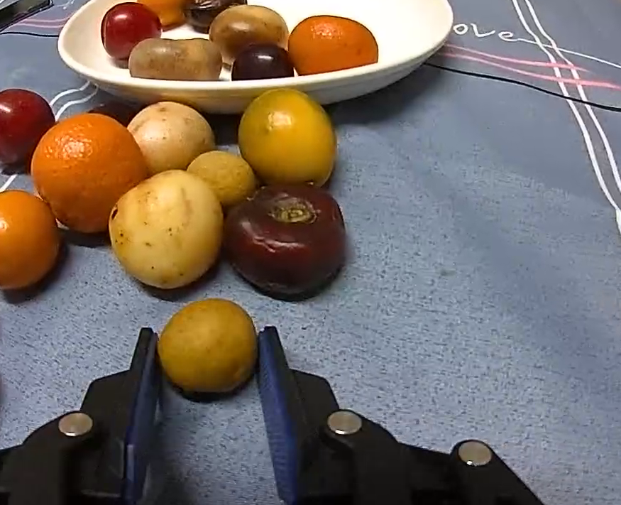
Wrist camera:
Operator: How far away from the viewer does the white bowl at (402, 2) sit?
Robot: Estimated at 10.6in.
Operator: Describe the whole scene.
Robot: A black gripper holds a small, round, yellowish item above a blue cloth. Behind it is a cluster of round produce in orange, yellow, pale tan and dark red. A white dish at the top of the view holds more pieces.
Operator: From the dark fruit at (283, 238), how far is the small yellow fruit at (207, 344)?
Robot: Close to 1.7in.
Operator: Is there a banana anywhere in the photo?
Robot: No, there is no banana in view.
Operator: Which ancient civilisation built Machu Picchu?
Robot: Machu Picchu was built by the Inca.
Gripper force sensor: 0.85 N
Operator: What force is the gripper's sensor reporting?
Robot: 0.85 N
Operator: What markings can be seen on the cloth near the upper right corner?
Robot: Thin white, pink and black lines, with some white lettering
